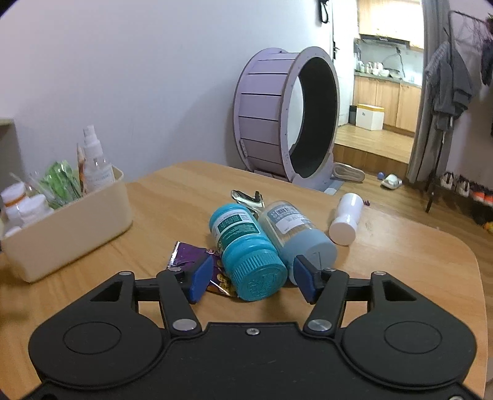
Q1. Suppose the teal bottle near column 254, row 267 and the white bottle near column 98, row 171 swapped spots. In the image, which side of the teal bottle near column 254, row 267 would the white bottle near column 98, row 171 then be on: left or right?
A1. right

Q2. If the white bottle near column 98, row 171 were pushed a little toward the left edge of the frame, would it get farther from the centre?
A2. yes

